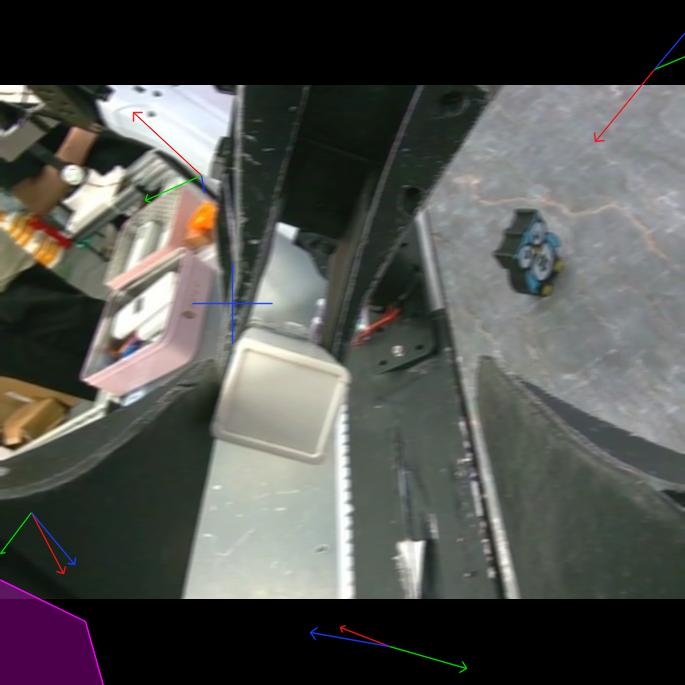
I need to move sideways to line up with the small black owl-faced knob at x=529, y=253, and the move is 143 mm to the right.
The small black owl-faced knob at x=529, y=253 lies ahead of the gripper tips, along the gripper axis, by 223 mm.
